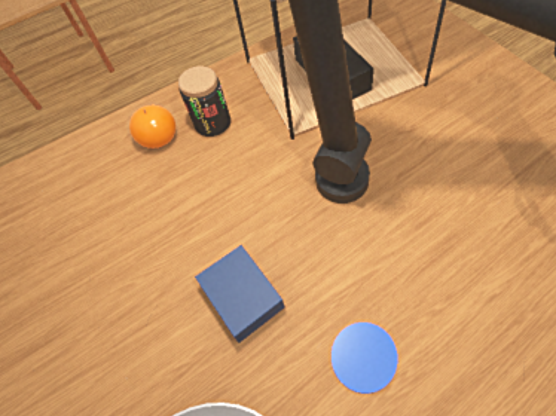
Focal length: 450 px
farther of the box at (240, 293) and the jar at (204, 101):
jar
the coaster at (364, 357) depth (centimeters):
66
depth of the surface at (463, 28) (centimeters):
97
